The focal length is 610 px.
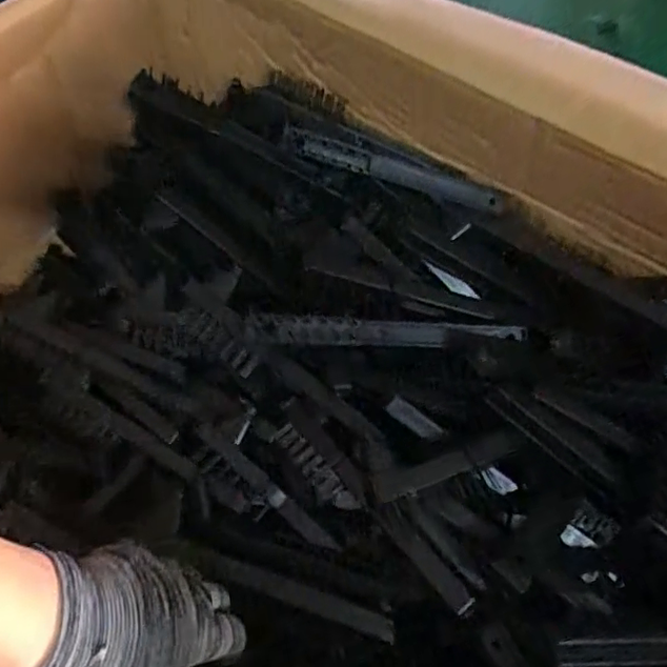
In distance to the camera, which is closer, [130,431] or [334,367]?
[334,367]

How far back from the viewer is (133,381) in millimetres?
455

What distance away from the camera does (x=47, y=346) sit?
1.517 ft

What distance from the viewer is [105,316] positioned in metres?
0.47

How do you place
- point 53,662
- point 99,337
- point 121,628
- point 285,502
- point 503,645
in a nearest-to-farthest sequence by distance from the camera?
1. point 53,662
2. point 121,628
3. point 503,645
4. point 285,502
5. point 99,337

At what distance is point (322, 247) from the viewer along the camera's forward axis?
1.382ft

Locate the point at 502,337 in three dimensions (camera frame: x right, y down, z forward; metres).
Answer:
(0.107, 0.002, 0.387)

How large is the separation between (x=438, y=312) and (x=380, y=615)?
194 millimetres

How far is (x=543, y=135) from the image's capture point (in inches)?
13.91

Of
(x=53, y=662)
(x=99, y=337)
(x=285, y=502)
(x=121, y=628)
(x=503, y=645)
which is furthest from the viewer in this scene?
(x=99, y=337)

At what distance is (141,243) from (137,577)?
0.25 m

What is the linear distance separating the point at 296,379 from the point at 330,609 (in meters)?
0.15

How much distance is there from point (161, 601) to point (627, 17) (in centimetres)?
87.6

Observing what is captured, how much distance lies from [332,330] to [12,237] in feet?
1.00

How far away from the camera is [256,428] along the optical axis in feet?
1.41

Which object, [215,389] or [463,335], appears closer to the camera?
[463,335]

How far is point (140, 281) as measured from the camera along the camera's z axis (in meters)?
0.46

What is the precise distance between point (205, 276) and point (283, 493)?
0.16 metres

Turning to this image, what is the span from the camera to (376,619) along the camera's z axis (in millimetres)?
379

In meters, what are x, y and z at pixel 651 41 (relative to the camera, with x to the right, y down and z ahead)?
(0.424, -0.389, 0.812)

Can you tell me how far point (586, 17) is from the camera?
2.572 feet

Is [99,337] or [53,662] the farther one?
[99,337]

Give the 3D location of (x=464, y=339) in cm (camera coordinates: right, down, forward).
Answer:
(8.4, 0.4, 38.9)
